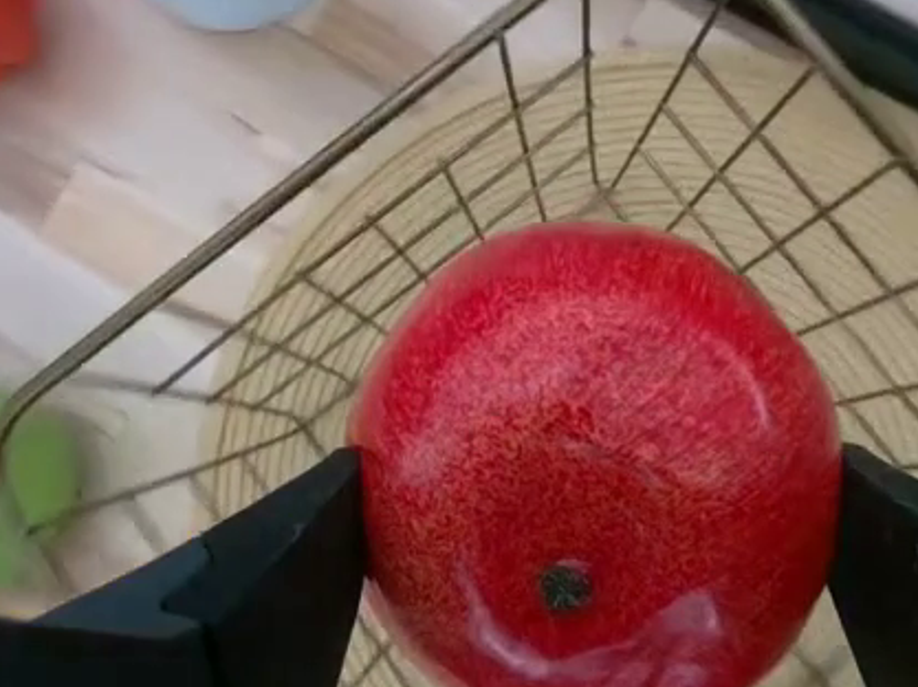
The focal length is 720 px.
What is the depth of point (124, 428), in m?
0.294
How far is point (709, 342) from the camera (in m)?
0.088
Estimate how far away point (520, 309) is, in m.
0.091
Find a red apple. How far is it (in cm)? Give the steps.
Pixel: (595, 423)
Opposite edges: (364, 480), (837, 480)
Size in pixels = 837 − 364 = 473 px
Physical size ≈ 6.1 cm
Depth = focal length × physical size ÷ size in pixels = 720 × 6.1 ÷ 473 = 9.3 cm
